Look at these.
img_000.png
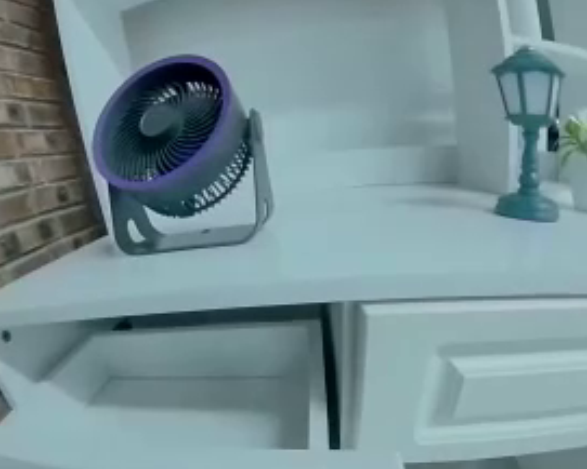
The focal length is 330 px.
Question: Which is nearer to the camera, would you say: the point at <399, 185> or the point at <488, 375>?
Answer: The point at <488, 375>

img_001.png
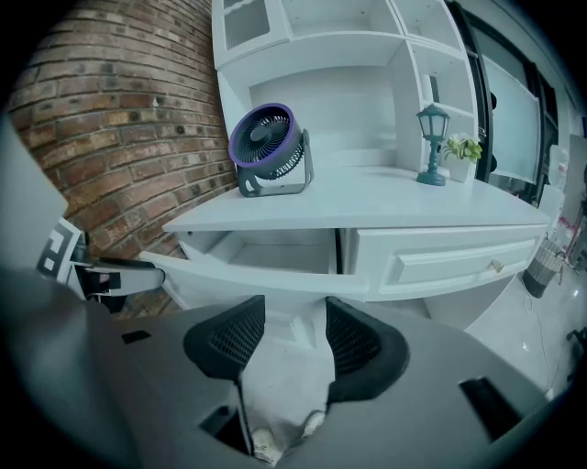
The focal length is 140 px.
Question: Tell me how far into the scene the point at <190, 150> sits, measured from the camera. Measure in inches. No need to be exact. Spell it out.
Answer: Sixteen inches

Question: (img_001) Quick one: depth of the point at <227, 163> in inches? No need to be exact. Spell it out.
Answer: Twenty-five inches

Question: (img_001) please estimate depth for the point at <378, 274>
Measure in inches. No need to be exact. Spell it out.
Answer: Seven inches

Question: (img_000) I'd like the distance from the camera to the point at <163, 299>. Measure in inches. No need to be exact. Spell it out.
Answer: Eight inches

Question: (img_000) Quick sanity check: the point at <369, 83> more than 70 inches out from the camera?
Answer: No

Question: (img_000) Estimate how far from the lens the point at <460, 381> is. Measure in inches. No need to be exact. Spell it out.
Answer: Eight inches

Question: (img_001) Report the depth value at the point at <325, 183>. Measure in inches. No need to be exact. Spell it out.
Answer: Thirteen inches

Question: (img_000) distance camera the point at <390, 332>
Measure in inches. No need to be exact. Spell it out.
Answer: Eight inches

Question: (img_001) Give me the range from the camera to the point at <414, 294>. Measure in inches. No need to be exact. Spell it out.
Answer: Seven inches

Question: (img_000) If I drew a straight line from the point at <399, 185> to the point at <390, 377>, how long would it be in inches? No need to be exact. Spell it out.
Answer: Twenty-three inches

